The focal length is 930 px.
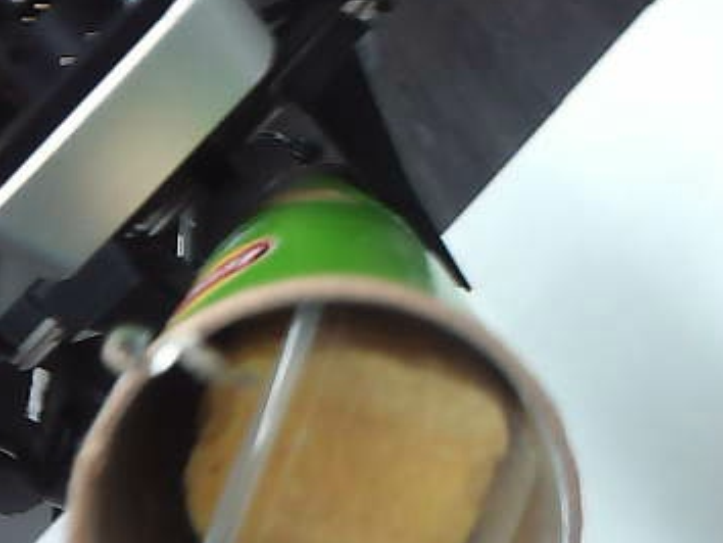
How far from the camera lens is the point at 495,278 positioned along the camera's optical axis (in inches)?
21.31

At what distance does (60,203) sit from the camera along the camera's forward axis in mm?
189

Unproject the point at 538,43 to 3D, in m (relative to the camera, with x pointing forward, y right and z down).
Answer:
(1.754, 0.333, -0.429)

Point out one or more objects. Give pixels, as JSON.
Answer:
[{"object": "thin clear plastic tray", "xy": [237, 488]}, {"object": "stacked yellow-orange chips", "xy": [346, 476]}]

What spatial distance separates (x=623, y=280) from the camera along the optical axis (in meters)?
0.472

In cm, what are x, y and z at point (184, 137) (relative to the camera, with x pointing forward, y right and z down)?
(19.4, -3.7, -2.8)

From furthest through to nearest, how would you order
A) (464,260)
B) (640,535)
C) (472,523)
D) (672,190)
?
1. (464,260)
2. (672,190)
3. (640,535)
4. (472,523)

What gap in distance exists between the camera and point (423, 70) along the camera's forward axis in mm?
2013

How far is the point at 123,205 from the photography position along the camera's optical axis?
0.643 ft

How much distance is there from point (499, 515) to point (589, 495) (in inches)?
12.10

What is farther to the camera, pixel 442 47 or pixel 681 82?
pixel 442 47

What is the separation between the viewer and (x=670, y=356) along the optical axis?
431mm

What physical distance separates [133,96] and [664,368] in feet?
1.045

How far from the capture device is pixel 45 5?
0.223 metres

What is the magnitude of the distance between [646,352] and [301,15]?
263 millimetres

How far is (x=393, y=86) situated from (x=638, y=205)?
1.627m

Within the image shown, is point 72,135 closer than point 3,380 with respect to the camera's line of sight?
Yes

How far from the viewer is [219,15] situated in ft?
0.612
